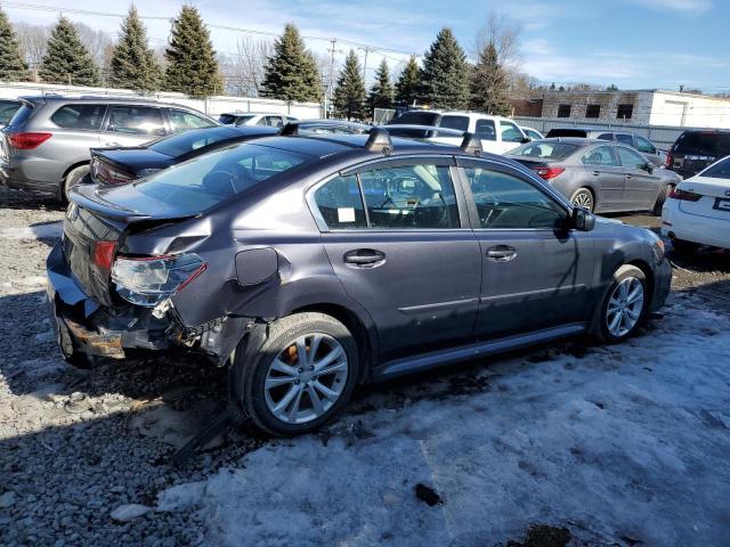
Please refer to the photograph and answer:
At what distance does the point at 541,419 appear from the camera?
3.54 meters

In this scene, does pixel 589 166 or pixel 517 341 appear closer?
pixel 517 341

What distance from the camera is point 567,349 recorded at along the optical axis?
473 centimetres

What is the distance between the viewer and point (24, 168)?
8070 millimetres

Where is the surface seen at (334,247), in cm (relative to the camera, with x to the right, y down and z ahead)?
(-17, -14, 316)

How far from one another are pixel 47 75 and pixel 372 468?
48583mm

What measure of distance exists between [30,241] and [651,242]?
702cm

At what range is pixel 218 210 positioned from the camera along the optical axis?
3027mm

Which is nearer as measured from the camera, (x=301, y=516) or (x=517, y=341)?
(x=301, y=516)

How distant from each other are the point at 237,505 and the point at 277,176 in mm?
1755

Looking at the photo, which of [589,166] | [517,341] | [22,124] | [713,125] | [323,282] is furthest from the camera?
[713,125]

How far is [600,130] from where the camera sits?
55.6 ft

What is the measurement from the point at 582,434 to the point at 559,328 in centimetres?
117

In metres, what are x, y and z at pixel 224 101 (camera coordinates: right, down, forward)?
(-9.25, -11.27, 37.09)

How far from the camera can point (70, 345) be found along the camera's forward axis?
310 centimetres

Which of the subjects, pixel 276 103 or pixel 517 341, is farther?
pixel 276 103

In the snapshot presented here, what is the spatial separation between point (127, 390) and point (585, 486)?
2748 millimetres

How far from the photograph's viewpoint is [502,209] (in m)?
4.03

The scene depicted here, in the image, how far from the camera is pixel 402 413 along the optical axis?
3.53 m

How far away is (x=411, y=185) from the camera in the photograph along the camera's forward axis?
3623 mm

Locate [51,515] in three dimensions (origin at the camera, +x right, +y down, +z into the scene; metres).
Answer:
(-1.38, 1.07, 2.49)

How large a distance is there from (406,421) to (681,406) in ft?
6.36

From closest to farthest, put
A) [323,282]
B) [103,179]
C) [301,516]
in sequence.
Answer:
[301,516] → [323,282] → [103,179]
